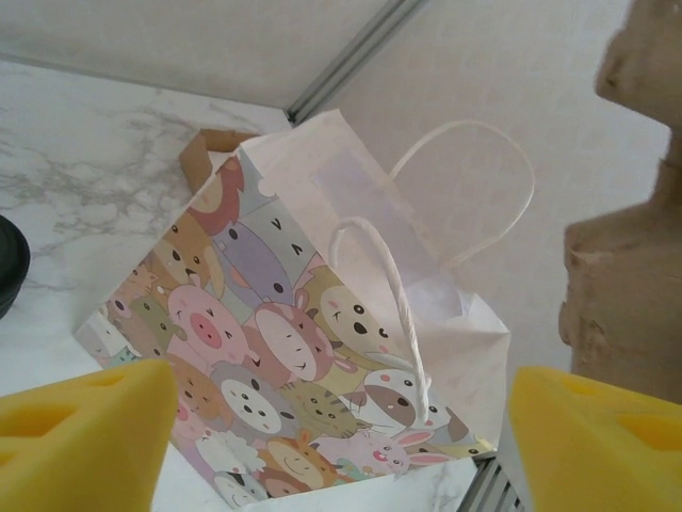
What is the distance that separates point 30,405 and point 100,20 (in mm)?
536

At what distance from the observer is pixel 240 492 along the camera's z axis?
356mm

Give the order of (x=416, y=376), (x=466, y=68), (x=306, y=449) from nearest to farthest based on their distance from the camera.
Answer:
1. (x=416, y=376)
2. (x=306, y=449)
3. (x=466, y=68)

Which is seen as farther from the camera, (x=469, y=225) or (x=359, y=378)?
(x=469, y=225)

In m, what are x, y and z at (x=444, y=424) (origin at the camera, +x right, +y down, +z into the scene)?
(0.055, 0.089, 0.219)

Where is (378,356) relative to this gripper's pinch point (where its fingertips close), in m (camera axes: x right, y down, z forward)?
(0.019, 0.023, 0.118)

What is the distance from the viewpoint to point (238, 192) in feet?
0.676

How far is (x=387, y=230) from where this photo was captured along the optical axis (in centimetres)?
29.0

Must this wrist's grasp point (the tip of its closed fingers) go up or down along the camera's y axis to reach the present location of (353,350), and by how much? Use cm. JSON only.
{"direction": "down", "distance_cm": 2.1}

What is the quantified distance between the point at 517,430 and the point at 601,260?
9.4cm

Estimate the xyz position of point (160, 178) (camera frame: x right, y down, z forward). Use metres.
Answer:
(-0.214, -0.090, 0.496)

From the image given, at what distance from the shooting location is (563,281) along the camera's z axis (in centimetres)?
61.1

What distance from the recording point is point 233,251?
0.223 metres

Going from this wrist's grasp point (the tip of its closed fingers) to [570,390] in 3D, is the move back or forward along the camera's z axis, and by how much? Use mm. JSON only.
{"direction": "back", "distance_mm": 18}

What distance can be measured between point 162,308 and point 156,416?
206mm

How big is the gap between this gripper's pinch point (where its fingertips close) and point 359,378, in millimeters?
137

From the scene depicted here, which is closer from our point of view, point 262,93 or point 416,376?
point 416,376

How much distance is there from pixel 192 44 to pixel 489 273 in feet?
1.815

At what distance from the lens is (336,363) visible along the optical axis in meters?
0.229

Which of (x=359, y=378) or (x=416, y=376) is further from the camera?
(x=359, y=378)

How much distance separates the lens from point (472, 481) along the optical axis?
637 mm

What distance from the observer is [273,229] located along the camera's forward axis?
0.206m

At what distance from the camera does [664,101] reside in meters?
0.117

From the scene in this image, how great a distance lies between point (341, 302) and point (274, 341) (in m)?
0.056

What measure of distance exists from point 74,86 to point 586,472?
0.575 metres

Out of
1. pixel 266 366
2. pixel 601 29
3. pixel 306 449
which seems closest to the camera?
pixel 266 366

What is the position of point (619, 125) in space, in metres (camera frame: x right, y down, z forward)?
(0.368, -0.169, 0.543)
